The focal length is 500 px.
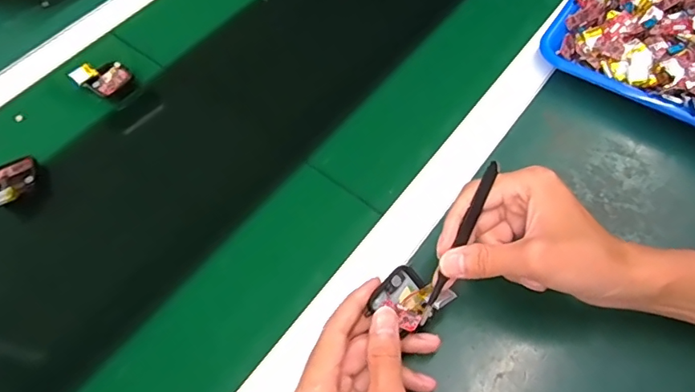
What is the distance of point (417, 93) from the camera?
50.1cm

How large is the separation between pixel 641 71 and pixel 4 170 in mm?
593

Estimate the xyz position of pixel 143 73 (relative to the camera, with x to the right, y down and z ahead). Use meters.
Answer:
(-0.211, -0.132, 0.560)

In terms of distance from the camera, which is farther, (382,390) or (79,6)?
(79,6)

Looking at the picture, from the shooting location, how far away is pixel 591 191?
41.0 cm

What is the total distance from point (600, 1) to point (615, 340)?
331mm

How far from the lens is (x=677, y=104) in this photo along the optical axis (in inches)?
15.81

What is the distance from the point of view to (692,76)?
39.3cm

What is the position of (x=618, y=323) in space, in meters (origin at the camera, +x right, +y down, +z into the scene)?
(0.201, 0.094, 0.353)

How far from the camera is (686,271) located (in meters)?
0.294

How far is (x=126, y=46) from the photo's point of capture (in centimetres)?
58.6

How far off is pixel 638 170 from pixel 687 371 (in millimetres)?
169

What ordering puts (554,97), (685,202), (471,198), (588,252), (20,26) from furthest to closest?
(20,26)
(554,97)
(685,202)
(471,198)
(588,252)

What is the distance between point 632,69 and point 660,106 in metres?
0.044

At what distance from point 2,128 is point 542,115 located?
53.3 centimetres

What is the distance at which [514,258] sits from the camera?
11.97 inches

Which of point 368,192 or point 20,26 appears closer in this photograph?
point 368,192

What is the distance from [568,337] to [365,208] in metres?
0.193

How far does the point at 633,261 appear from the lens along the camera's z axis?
0.300 meters

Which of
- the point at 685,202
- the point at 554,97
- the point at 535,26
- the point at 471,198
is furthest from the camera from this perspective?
the point at 535,26

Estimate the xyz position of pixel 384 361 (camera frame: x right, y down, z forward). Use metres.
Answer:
(0.025, 0.101, 0.319)

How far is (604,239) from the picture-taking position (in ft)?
1.003
